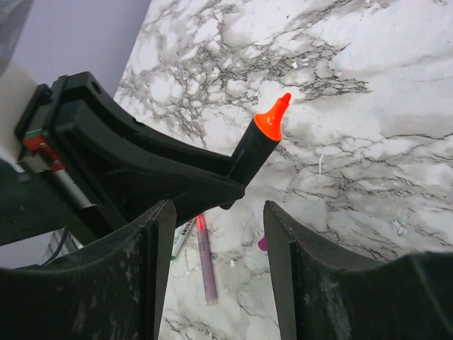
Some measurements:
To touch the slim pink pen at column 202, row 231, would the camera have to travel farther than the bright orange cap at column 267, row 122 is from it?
yes

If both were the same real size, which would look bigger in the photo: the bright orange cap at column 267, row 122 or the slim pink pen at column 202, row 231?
the bright orange cap

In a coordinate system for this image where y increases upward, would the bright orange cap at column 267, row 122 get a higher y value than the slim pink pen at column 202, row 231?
yes

